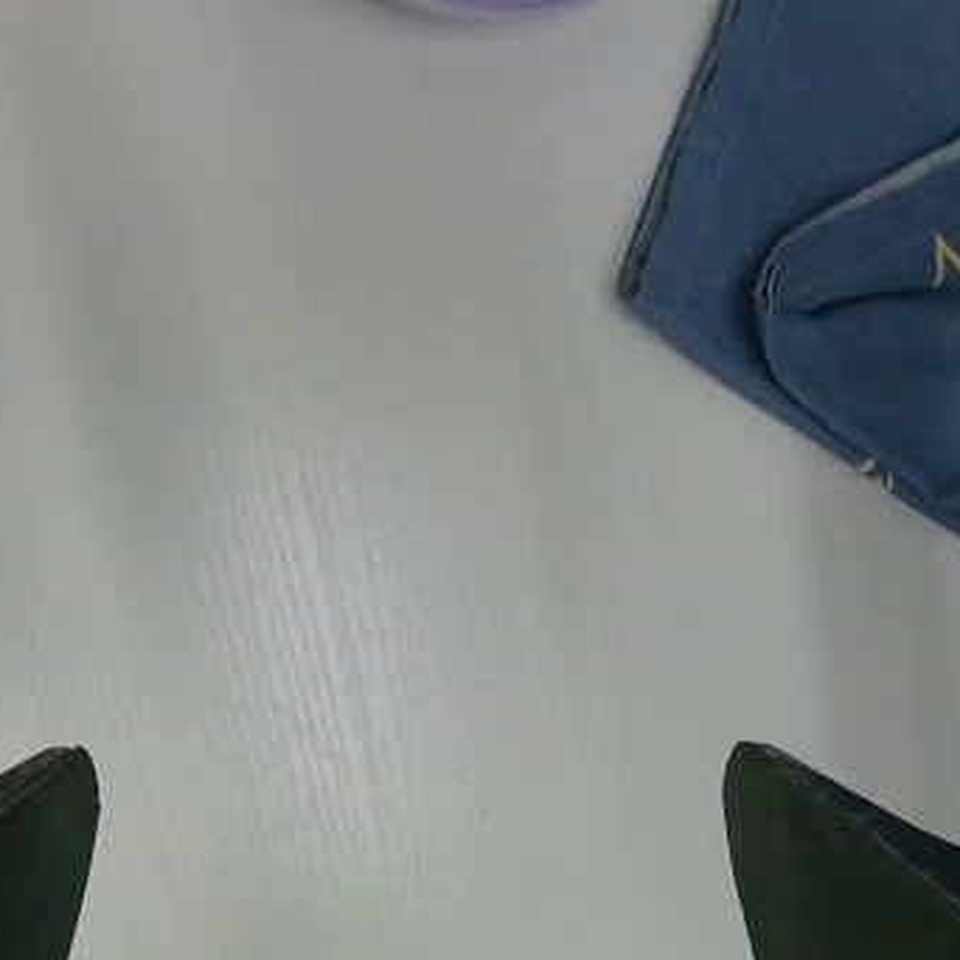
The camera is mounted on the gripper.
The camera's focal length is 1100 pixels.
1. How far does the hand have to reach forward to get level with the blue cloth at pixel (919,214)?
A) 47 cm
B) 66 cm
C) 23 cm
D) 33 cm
D
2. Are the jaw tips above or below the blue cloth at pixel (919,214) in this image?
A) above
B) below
B
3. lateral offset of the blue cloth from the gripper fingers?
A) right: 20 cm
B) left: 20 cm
A
